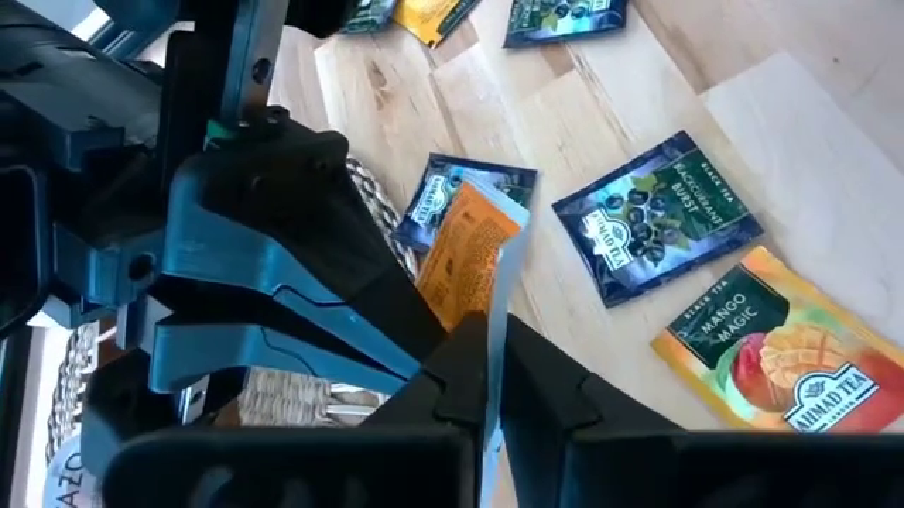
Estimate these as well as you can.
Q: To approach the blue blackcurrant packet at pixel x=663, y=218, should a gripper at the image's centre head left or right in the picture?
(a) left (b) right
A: (b)
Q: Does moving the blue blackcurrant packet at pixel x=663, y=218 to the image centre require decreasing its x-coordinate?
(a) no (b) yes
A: (b)
